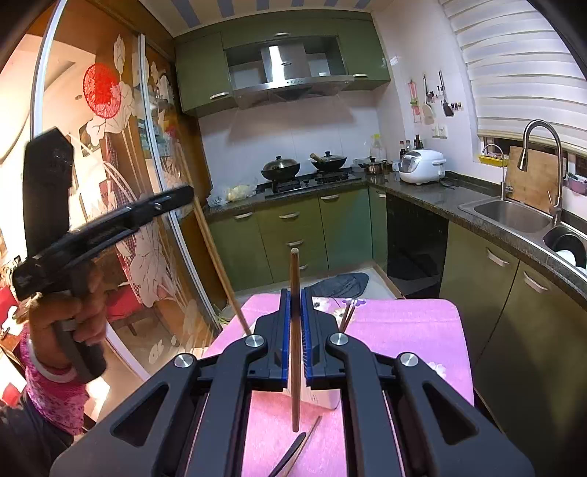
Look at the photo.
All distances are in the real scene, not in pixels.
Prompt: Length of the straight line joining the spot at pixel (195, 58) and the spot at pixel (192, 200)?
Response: about 74.5 inches

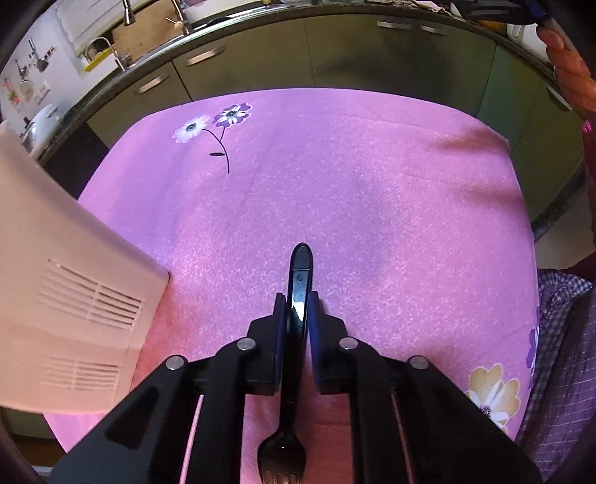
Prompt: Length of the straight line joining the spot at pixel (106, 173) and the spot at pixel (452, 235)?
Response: about 17.2 inches

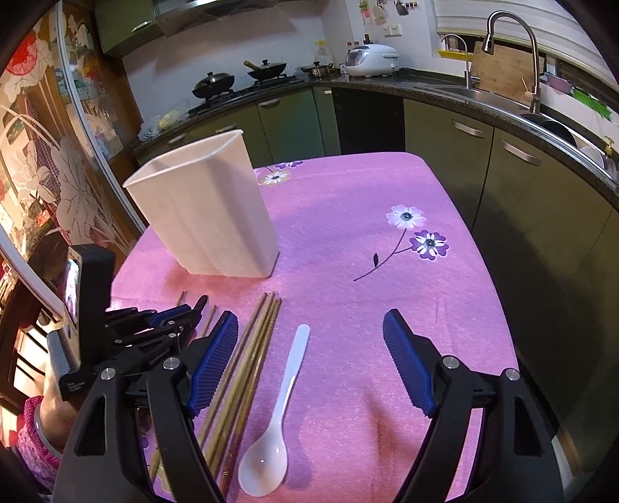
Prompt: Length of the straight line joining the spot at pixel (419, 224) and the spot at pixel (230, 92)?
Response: about 67.3 inches

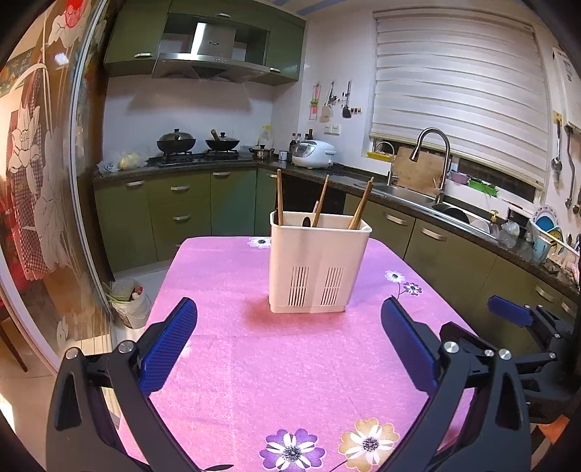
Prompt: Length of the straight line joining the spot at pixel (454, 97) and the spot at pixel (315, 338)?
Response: about 64.6 inches

